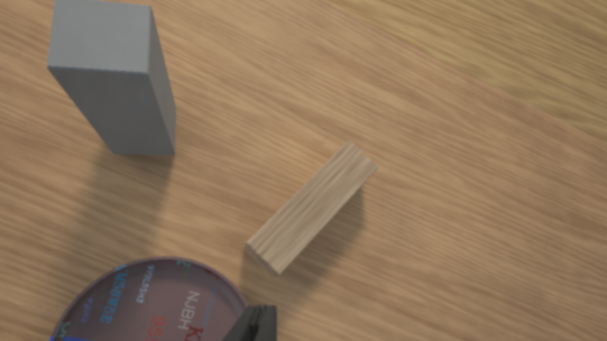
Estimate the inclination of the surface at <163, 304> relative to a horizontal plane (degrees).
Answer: Roughly 0°.
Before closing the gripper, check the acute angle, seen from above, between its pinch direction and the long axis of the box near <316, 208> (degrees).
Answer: Roughly 46°.
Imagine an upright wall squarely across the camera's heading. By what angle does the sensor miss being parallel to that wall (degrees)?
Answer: Roughly 67°.
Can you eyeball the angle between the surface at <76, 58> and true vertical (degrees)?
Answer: Roughly 90°.
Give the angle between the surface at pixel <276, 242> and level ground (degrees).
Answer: Roughly 0°.
